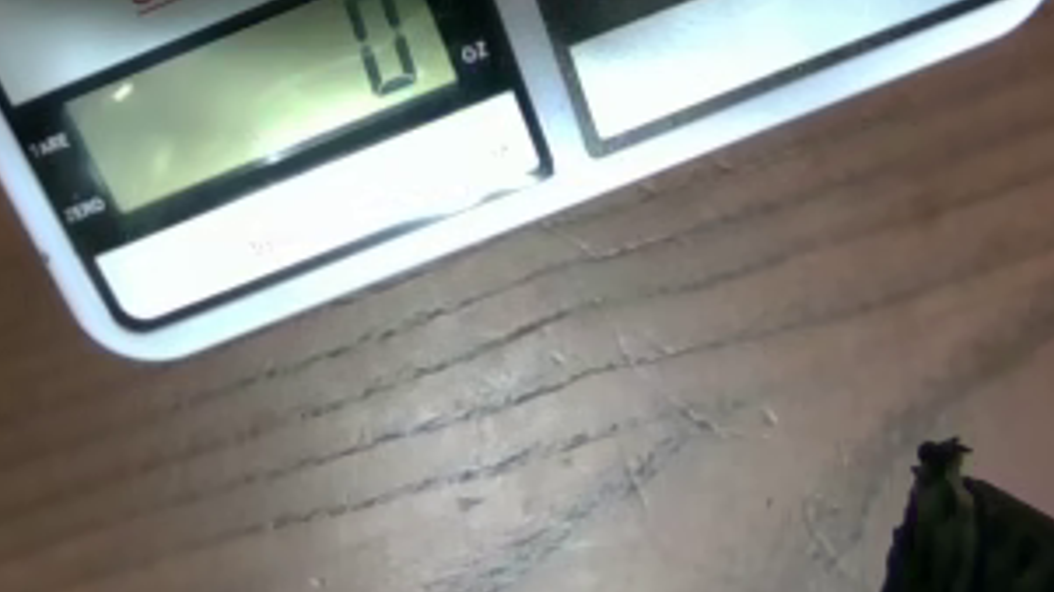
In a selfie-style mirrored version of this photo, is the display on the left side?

no

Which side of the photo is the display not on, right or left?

right

